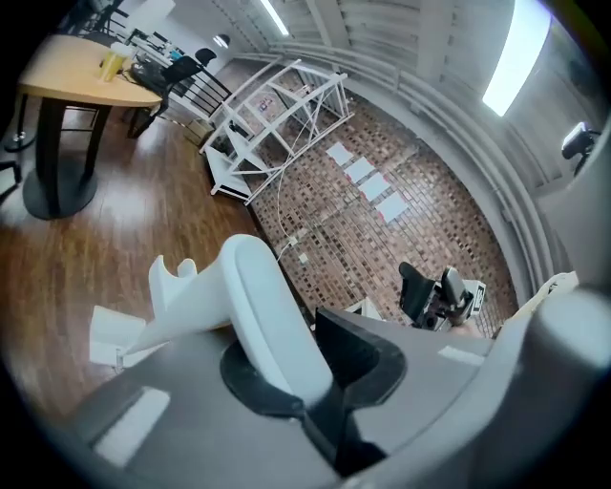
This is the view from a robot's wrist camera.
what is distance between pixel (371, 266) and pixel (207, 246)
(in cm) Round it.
154
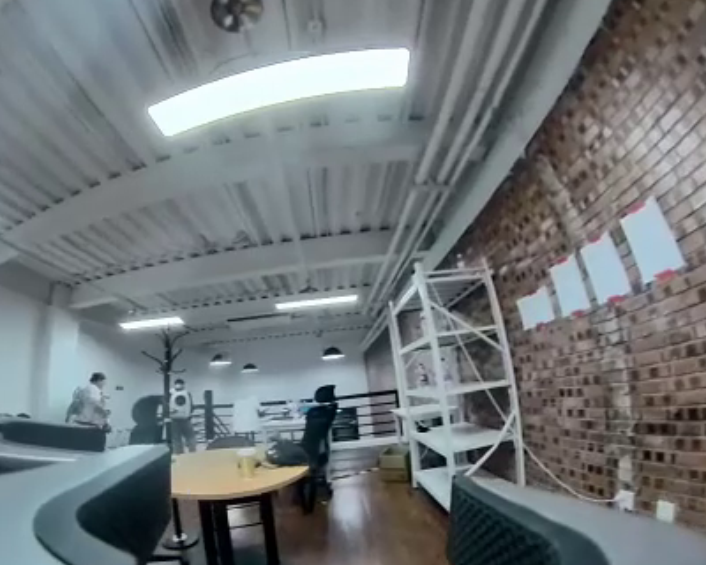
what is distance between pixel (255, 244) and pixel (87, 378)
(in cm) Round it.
368
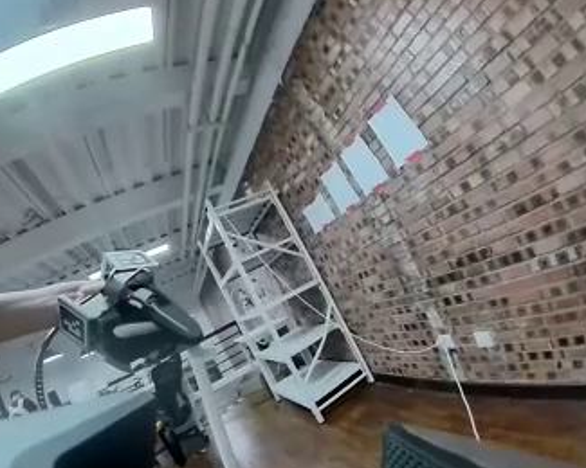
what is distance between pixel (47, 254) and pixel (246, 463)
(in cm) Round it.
297
